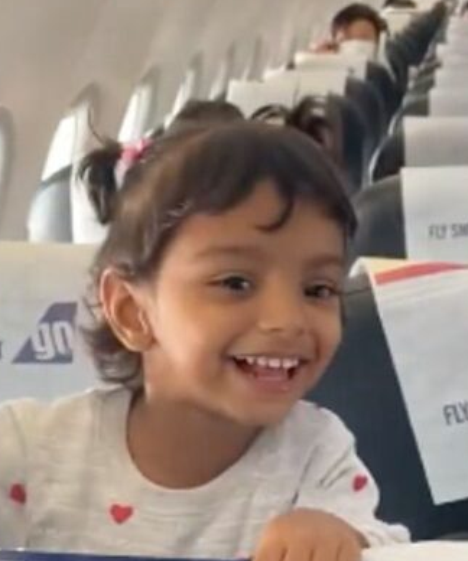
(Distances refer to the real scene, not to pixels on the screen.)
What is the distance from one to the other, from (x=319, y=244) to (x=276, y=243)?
4 cm

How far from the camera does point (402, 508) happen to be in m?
2.59

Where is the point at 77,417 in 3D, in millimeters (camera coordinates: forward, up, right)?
(1994, -139, -159)

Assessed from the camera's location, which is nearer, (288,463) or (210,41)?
(288,463)

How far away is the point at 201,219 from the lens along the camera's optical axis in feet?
6.21

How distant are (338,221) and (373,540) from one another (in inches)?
14.1

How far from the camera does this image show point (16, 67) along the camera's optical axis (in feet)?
18.6

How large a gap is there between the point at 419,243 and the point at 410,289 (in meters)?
1.01

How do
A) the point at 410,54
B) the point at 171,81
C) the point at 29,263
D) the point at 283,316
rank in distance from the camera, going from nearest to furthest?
the point at 283,316, the point at 29,263, the point at 171,81, the point at 410,54

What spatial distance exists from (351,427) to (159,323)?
2.28 ft

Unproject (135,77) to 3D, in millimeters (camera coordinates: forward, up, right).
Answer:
(7841, 814, -396)

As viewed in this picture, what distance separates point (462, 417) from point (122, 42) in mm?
5162

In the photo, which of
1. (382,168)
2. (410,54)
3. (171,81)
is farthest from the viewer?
(410,54)

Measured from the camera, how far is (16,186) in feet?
19.6

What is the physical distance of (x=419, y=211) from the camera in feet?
11.5

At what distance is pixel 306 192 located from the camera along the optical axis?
1897 millimetres

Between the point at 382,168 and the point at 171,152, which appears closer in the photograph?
the point at 171,152

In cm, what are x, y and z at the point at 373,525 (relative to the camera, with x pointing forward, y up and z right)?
(178, -22, 13)

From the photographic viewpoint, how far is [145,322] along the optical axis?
1.98m

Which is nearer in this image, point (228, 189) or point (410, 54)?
point (228, 189)

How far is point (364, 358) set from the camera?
254cm

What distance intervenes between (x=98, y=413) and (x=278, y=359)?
0.83ft

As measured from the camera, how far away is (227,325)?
1843mm
